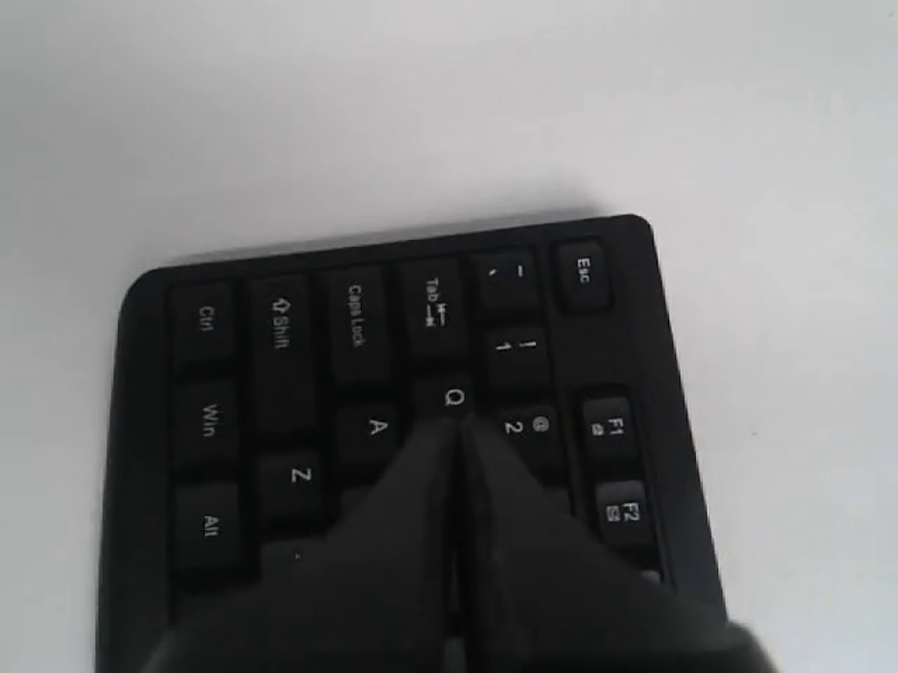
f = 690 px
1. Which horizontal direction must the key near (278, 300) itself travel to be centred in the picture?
right
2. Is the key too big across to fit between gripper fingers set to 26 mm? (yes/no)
no
